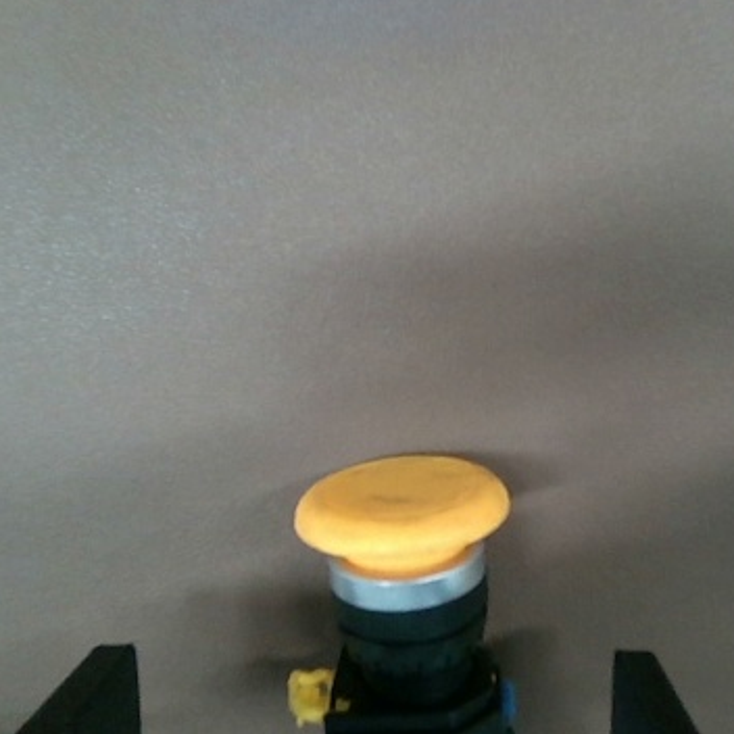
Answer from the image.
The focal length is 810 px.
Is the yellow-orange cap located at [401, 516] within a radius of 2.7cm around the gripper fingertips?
no

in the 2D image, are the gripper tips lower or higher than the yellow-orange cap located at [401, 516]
lower

